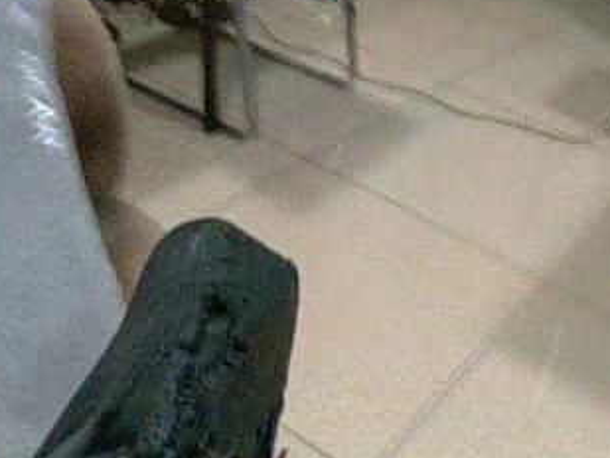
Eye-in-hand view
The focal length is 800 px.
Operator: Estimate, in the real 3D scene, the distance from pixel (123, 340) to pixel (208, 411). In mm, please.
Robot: 11
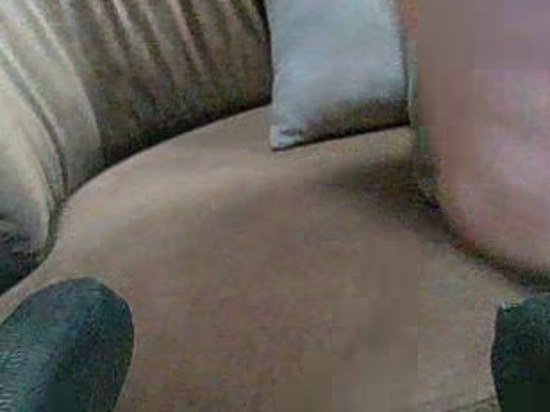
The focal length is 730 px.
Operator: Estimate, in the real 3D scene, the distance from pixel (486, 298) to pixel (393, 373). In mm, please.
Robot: 76
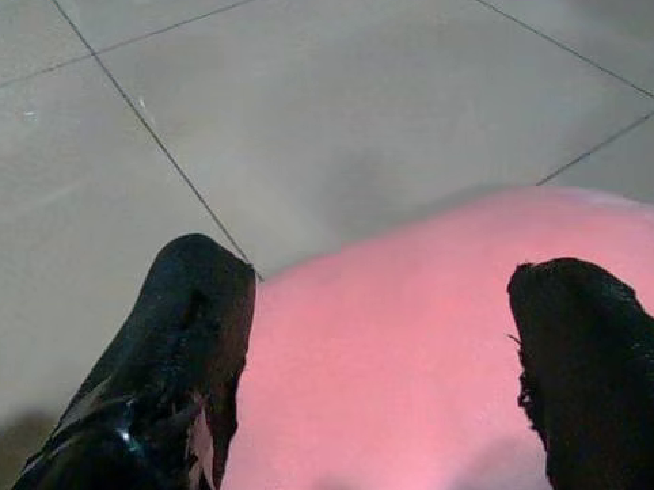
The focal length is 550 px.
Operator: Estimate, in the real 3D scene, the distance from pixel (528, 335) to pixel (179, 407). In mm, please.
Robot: 62
